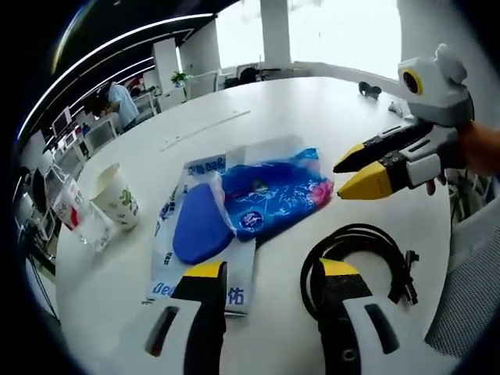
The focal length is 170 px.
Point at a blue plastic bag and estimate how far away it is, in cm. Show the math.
Pixel: (269, 195)
Edge pixels: (269, 161), (286, 228)
Span in pixels = sqrt((286 - 269)**2 + (228 - 161)**2) = 69 px
Actual span ~ 7.7 cm
Distance from the camera = focal length * actual span / span in pixels = 170 * 7.7 / 69 = 19.0 cm
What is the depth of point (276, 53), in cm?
208.9
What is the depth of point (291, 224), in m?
0.18
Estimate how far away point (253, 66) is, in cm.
209.4
